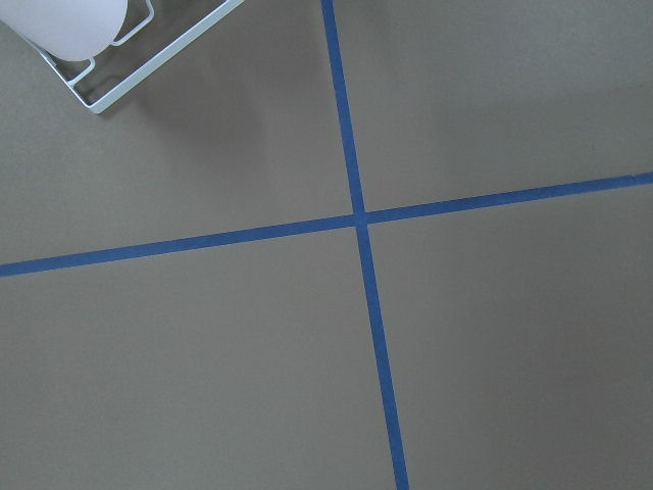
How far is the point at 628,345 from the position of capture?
0.380 meters

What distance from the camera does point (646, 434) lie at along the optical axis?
14.72 inches

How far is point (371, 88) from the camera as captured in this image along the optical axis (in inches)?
15.49

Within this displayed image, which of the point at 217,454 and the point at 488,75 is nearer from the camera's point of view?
the point at 217,454

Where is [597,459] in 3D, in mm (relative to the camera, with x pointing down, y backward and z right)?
(167, -372, 213)

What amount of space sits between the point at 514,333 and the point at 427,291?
0.254 ft

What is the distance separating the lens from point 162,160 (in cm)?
38.5

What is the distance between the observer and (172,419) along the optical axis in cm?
36.9

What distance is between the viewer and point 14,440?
1.197 feet

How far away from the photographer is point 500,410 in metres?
0.374

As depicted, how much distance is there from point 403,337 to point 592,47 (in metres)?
0.292

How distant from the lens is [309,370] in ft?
1.227

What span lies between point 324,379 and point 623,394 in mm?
238

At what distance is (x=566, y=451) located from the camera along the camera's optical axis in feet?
1.220

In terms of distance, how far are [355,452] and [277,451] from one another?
0.061 meters

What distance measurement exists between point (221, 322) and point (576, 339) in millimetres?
284

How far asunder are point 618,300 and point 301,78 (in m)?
0.316

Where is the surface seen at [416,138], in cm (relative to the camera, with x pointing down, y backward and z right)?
(-9.0, -39.1, 7.4)

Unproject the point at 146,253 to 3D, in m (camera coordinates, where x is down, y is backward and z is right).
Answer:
(0.005, -0.379, -0.144)

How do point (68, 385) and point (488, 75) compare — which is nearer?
point (68, 385)
